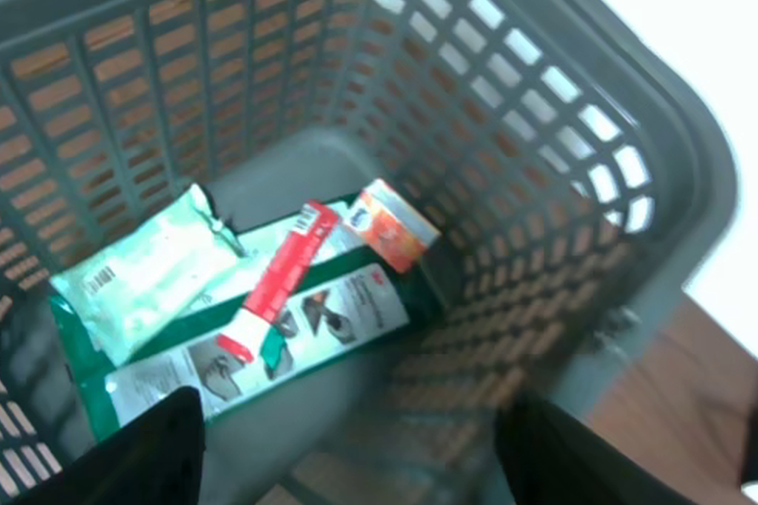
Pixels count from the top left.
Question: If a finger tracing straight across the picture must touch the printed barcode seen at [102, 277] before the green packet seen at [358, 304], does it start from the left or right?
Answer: left

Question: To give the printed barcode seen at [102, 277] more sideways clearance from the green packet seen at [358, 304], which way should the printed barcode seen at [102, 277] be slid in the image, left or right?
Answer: left

